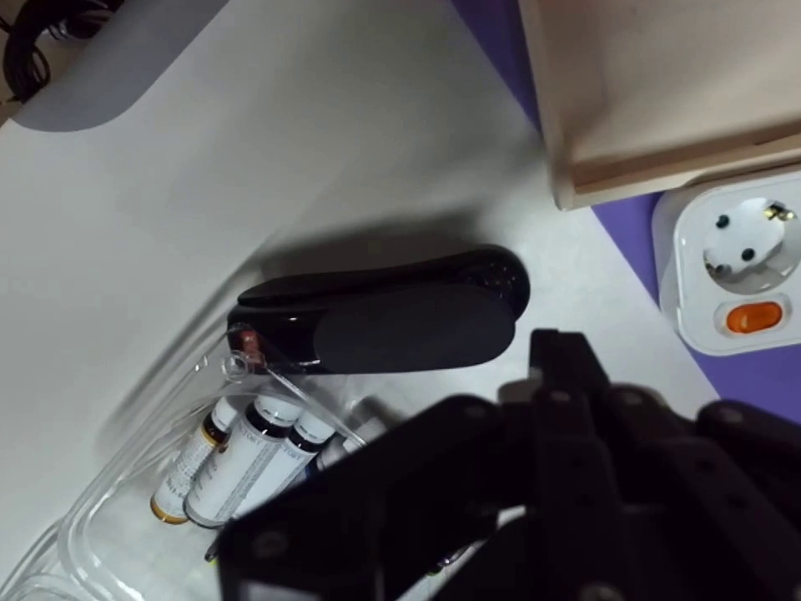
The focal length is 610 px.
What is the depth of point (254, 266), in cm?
29.8
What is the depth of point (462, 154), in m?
0.278
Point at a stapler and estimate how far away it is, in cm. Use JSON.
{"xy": [382, 321], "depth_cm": 24.3}
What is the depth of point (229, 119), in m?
0.278
